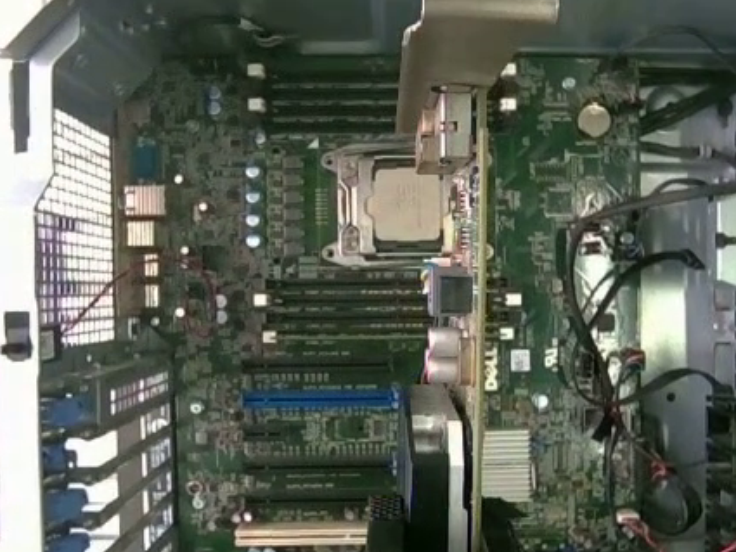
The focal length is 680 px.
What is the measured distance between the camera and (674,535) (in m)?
0.395

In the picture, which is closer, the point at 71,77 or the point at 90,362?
the point at 71,77

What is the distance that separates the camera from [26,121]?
29.0 cm

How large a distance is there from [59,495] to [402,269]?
216 millimetres

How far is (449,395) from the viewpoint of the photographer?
148mm

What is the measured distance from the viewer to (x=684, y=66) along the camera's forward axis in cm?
42.2

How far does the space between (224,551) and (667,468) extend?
27.6cm

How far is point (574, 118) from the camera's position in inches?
16.23

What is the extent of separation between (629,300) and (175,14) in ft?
0.989

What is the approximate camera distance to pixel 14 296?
27.1 cm

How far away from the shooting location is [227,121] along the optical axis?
42.0cm

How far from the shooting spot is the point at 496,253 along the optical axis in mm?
412

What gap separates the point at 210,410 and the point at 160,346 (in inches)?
1.94

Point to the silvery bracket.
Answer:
(471, 7)

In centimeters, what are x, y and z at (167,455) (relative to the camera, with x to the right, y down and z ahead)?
(-11.9, 10.7, 40.7)

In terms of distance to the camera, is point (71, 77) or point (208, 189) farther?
point (208, 189)

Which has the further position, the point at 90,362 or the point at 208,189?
the point at 208,189

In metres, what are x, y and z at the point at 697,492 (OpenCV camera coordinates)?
(0.197, 0.130, 0.390)
